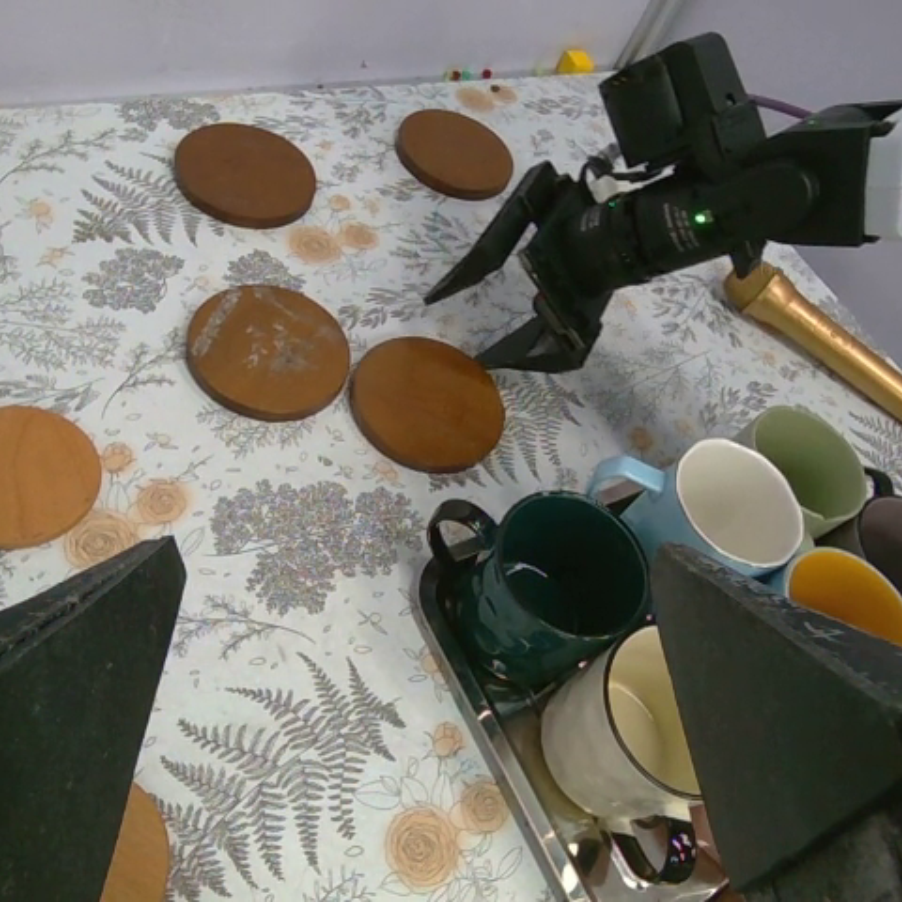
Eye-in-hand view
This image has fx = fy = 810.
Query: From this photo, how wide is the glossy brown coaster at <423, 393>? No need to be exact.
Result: 11cm
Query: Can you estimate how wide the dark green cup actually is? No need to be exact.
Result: 11cm
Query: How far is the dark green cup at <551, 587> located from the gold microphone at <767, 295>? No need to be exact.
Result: 38cm
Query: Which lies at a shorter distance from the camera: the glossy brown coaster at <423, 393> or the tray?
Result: The tray
